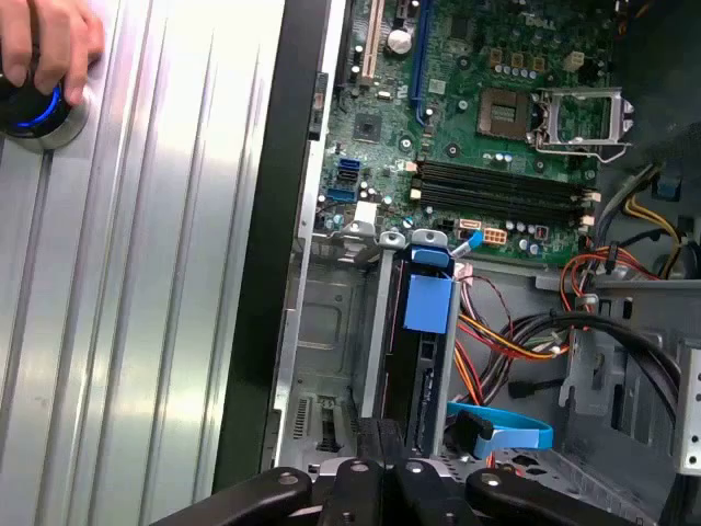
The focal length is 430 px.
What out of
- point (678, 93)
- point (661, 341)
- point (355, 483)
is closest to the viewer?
point (355, 483)

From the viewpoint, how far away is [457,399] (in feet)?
0.982

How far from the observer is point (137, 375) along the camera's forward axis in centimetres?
35.2

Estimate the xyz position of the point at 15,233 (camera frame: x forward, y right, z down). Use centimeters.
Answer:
(34.8, -27.2, -2.8)

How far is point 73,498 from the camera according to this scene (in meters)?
0.345

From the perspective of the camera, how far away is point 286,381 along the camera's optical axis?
0.631ft

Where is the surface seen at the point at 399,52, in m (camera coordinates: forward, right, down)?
(0.351, 0.040, -0.177)

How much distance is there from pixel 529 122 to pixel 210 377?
0.340 m

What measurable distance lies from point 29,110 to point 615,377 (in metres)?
0.510

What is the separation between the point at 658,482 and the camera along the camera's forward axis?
0.850 ft

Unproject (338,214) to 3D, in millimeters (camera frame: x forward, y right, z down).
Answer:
(345, -9, -43)

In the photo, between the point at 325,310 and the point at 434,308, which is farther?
the point at 325,310

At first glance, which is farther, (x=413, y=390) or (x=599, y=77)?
(x=599, y=77)

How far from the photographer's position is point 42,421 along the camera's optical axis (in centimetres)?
34.5

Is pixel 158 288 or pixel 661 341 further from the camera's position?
pixel 158 288

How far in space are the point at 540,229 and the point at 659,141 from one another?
0.100 m

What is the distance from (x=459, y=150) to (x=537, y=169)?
68 mm

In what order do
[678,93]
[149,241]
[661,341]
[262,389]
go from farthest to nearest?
1. [149,241]
2. [678,93]
3. [661,341]
4. [262,389]

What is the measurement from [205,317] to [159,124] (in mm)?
166

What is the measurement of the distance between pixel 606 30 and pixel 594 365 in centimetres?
28.3

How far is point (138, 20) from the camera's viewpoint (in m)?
0.361

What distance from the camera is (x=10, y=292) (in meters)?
0.346

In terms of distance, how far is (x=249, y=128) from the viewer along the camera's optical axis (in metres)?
0.366
